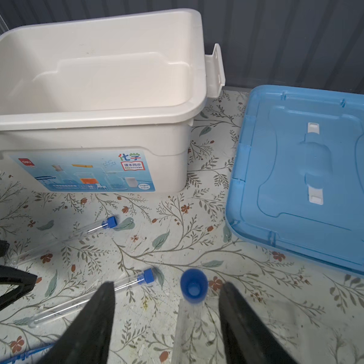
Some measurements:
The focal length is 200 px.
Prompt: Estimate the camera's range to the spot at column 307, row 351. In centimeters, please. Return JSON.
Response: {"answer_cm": 23}

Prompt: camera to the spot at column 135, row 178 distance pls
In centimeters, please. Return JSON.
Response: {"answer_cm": 29}

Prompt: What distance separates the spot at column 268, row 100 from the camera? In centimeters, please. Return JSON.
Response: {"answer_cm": 44}

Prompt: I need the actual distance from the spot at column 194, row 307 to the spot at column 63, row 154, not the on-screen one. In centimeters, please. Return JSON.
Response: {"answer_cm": 24}

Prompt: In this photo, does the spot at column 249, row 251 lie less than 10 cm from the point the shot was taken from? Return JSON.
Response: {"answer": false}

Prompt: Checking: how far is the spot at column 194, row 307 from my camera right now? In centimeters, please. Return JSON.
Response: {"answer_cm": 25}

